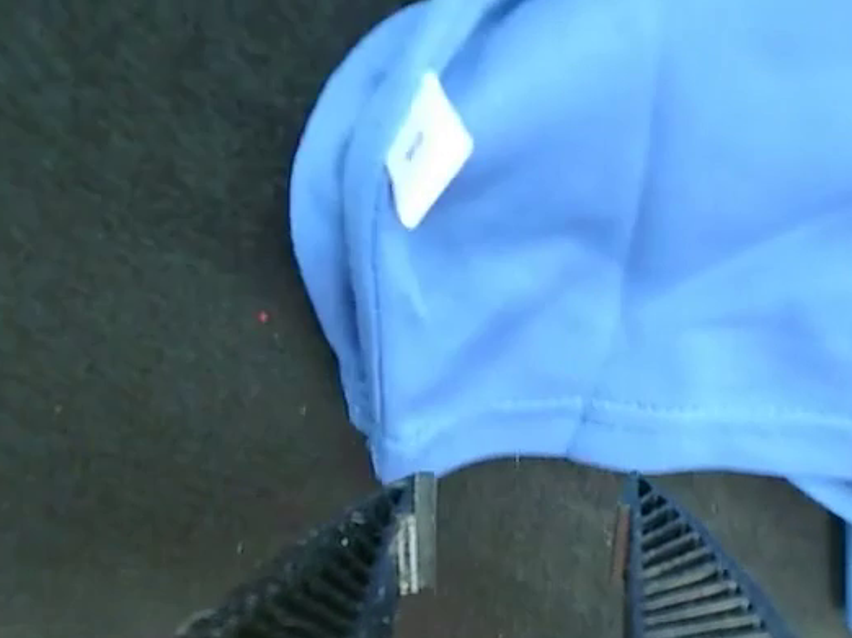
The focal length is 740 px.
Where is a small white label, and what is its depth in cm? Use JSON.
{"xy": [428, 146], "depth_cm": 13.8}
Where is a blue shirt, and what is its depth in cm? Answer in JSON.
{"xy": [725, 240], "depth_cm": 16.2}
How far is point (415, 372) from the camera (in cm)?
15.8
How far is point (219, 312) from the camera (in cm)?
15.6
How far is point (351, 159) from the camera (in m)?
0.14
